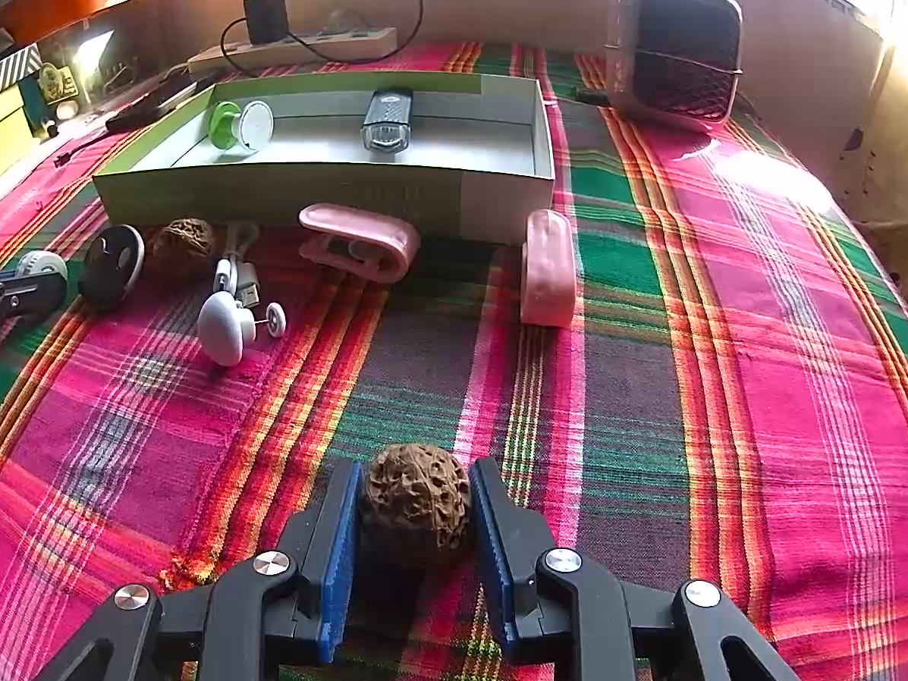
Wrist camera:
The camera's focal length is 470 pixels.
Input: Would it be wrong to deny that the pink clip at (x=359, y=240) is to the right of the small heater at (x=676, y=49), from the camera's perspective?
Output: no
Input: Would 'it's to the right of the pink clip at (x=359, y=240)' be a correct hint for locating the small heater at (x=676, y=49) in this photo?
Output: yes
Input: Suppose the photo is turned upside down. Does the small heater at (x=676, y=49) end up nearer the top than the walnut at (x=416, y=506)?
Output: no
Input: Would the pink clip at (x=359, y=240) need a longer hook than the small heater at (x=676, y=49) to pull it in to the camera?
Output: no
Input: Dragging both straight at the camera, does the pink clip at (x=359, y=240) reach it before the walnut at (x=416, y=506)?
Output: no
